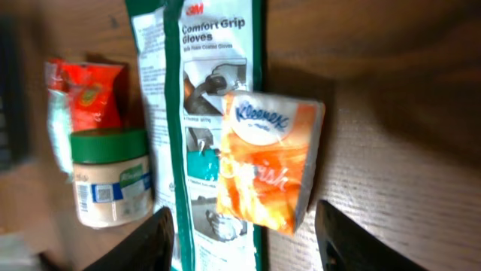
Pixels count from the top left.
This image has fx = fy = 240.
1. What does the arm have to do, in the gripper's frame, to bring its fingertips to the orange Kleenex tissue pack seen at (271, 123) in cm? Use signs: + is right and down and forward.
[+1.7, -2.4, +4.6]
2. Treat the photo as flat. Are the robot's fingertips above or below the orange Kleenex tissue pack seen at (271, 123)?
below
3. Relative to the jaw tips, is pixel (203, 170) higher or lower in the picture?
higher
